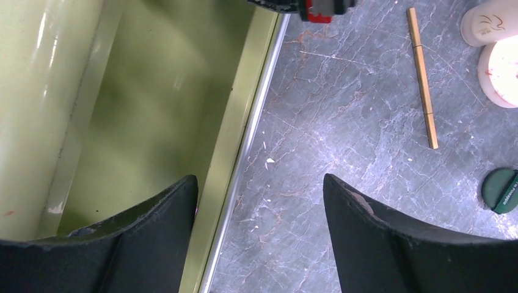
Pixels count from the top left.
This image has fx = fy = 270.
The white bottle cap at (499, 56) closer than 40 cm to the fingertips?
yes

